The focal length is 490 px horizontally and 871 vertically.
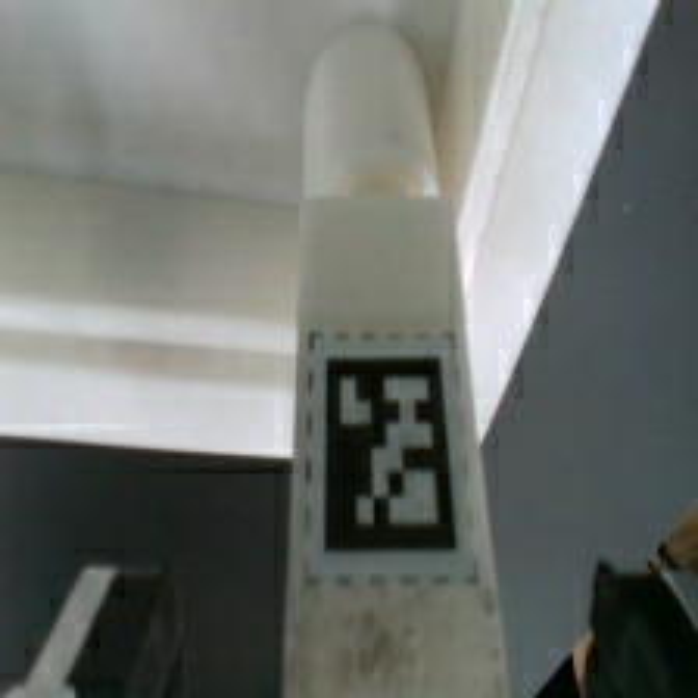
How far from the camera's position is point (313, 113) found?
11.9cm

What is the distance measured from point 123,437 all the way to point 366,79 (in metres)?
0.093

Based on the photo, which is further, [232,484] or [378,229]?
[232,484]

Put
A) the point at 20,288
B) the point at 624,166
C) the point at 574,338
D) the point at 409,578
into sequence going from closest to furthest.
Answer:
1. the point at 409,578
2. the point at 20,288
3. the point at 624,166
4. the point at 574,338

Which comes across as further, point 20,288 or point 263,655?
point 263,655

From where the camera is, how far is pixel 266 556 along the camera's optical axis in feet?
0.808

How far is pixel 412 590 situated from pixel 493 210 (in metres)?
0.060

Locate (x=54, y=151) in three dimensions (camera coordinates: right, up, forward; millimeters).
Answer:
(-80, 29, 132)

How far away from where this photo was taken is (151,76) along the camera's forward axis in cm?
12.4

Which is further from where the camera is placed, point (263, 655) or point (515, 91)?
point (263, 655)

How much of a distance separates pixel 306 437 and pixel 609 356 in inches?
5.92

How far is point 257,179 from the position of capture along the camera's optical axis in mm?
139

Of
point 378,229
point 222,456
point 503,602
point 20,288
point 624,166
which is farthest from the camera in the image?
point 503,602

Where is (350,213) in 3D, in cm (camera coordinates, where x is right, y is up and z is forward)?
(-0.1, 1.5, 9.7)

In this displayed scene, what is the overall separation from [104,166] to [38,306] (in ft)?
0.089

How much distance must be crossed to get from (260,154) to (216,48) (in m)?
0.020

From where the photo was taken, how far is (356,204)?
9.8 cm

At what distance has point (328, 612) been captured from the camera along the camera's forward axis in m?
0.072

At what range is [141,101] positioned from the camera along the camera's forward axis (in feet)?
0.417

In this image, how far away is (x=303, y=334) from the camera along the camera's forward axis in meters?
0.088

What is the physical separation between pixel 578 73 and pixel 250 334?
0.084 metres

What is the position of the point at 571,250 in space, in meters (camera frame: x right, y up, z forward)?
(0.071, 0.017, 0.162)

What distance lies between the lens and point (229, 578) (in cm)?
25.4
